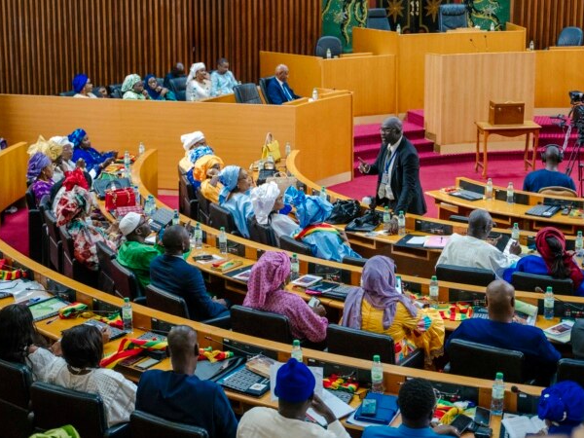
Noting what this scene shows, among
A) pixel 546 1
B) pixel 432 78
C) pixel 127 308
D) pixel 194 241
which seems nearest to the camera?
pixel 127 308

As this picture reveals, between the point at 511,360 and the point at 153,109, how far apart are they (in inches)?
342

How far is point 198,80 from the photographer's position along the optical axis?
14278 mm

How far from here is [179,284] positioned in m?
6.35

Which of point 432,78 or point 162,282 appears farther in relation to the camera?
point 432,78

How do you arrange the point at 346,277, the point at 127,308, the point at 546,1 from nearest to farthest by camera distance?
the point at 127,308, the point at 346,277, the point at 546,1

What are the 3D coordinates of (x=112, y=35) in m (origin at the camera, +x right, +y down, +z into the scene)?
(-2.78, -2.84, 15.16)

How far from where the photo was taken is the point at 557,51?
15.7 meters

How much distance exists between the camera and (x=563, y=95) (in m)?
15.9

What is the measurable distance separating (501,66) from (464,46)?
1531mm

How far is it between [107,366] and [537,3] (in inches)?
562

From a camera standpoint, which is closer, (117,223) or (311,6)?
(117,223)

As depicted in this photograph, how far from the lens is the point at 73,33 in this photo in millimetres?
14696

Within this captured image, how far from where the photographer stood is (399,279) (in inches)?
255

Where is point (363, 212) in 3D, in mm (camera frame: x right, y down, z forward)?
(659, -58, 8984)

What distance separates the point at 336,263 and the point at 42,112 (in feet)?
23.9

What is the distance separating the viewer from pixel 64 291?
6447 millimetres

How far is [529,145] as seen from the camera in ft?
48.8

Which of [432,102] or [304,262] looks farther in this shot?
[432,102]

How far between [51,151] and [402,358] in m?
6.29

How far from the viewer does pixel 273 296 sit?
19.1 feet

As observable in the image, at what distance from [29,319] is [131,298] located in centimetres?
203

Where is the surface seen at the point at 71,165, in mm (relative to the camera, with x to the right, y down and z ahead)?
(-2471, -595, 10989)
